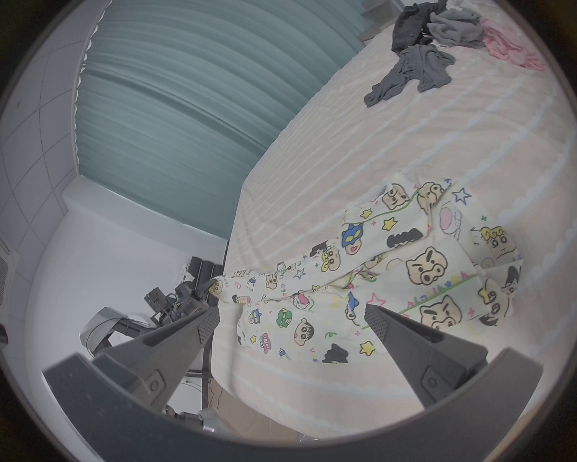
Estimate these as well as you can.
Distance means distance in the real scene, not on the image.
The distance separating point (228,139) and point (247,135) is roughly 19.3 centimeters.
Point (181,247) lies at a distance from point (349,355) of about 238.9 centimeters.
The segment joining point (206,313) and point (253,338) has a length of 35.4 centimeters.
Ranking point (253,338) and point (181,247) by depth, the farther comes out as point (181,247).
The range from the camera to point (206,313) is 7.7 centimeters.
